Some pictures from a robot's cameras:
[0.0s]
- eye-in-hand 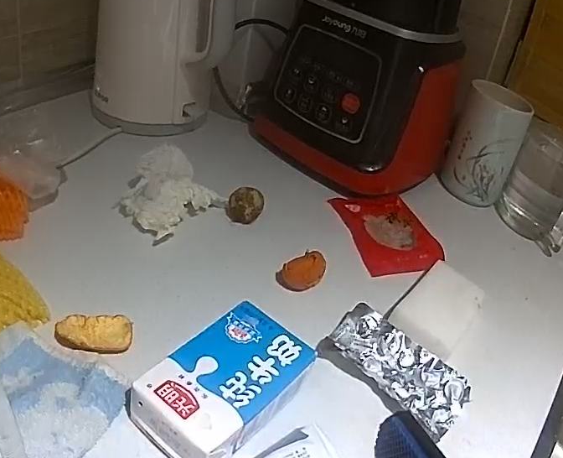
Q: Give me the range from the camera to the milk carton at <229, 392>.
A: It's 28.7 cm away.
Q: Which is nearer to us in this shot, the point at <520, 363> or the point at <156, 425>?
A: That would be the point at <156, 425>.
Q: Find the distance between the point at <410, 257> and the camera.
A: The point at <410, 257> sits about 48.8 cm away.
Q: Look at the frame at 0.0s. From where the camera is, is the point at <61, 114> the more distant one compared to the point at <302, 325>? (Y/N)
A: Y
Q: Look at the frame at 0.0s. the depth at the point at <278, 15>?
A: Around 62.8 cm.
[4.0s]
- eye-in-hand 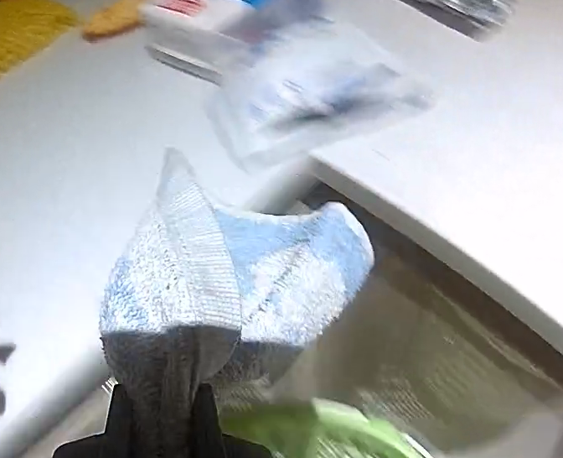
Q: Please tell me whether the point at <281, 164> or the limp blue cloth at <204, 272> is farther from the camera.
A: It's the point at <281, 164>.
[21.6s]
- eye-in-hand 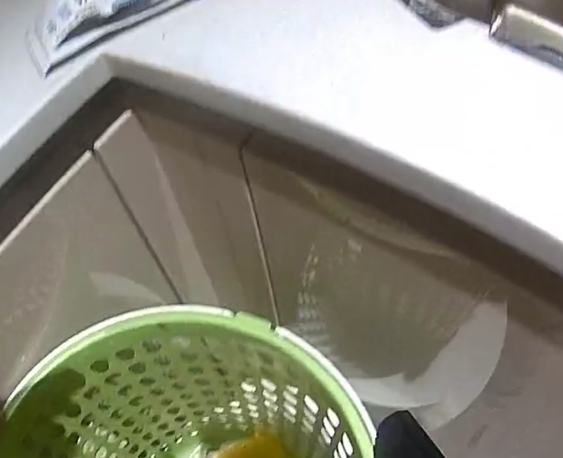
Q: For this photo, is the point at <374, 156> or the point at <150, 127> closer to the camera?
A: The point at <374, 156>, I think.
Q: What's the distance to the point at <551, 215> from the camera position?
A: Approximately 17.4 cm.
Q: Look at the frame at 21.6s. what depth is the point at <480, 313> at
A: 25.4 cm, roughly.
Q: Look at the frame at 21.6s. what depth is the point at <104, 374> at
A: Depth: 35.7 cm.
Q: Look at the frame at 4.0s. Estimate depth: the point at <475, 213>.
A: It's about 22.9 cm away.
